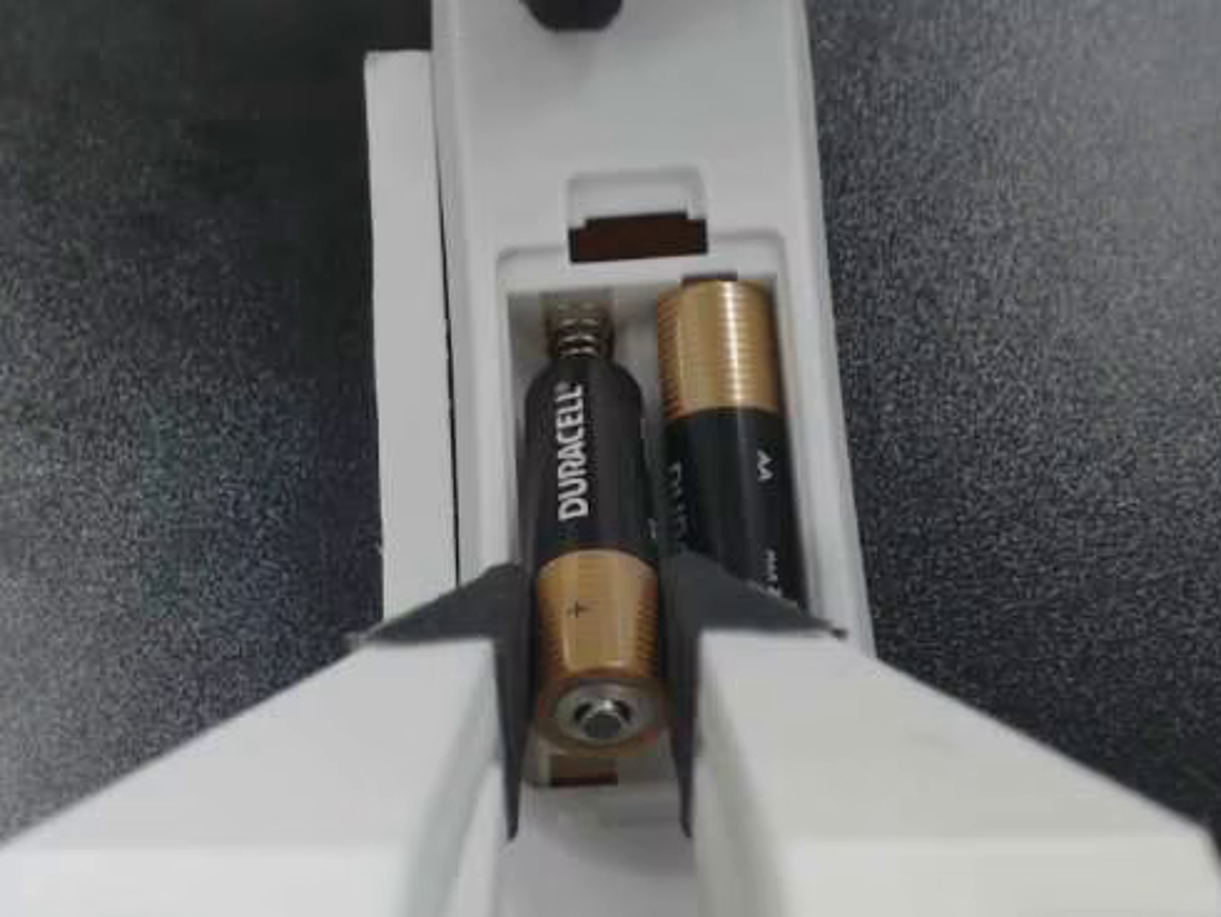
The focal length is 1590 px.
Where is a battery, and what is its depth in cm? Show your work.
Location: (731, 479)
Endpoints: (667, 451), (785, 438)
Span in the image = √((785 - 667)² + (451 - 438)²) = 119 px
True span ≈ 1.3 cm
Distance = focal length × true span / span in the image = 1590 × 1.3 / 119 = 17.4 cm
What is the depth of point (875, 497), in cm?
19.5
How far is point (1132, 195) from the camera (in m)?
0.207
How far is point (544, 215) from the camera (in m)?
0.181
